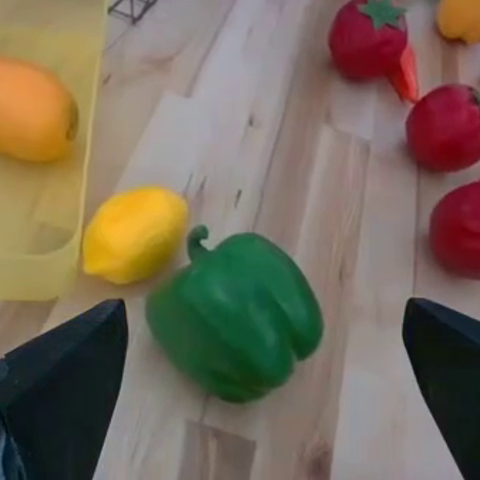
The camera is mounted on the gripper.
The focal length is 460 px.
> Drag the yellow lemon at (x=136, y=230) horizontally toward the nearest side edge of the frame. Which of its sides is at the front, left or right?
left
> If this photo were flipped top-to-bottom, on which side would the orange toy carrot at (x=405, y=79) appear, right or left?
right
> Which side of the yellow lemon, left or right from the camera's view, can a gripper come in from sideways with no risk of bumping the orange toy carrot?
left
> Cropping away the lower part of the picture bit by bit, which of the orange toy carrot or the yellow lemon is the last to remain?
the orange toy carrot
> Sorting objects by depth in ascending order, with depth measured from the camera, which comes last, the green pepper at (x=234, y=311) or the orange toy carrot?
the orange toy carrot
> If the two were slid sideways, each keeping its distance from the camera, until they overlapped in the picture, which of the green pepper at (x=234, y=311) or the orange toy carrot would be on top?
the green pepper
